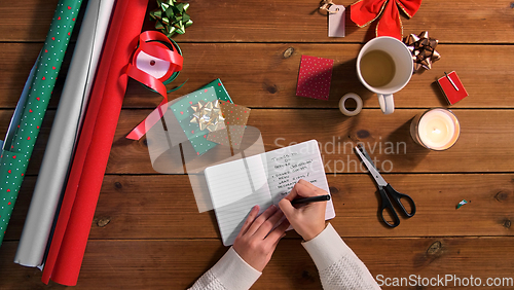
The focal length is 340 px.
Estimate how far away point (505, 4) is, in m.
0.566
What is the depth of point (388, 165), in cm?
56.0
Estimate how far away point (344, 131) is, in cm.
55.8
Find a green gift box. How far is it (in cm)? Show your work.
Location: (188, 113)
Endpoints: (194, 150), (211, 81)
Size in pixels = √((211 − 194)² + (150 − 81)²) = 71 px
Actual size ≈ 11.4 cm
Distance from the camera = focal length × actual size / size in pixels = 340 × 11.4 / 71 = 54.6 cm
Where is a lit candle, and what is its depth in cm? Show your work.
Location: (435, 129)
Endpoints: (410, 130), (460, 129)
Size in pixels = √((460 − 410)² + (130 − 129)²) = 50 px
Actual size ≈ 7.8 cm
Distance from the camera = focal length × actual size / size in pixels = 340 × 7.8 / 50 = 53.0 cm
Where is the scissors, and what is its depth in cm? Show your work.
Location: (386, 191)
Endpoints: (357, 146), (407, 217)
Size in pixels = √((407 − 357)² + (217 − 146)²) = 87 px
Actual size ≈ 14.2 cm
Distance from the camera = focal length × actual size / size in pixels = 340 × 14.2 / 87 = 55.5 cm
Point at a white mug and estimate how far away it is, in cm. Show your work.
Location: (398, 72)
Endpoints: (388, 36), (389, 113)
Size in pixels = √((389 − 388)² + (113 − 36)²) = 77 px
Actual size ≈ 11.4 cm
Distance from the camera = focal length × actual size / size in pixels = 340 × 11.4 / 77 = 50.3 cm
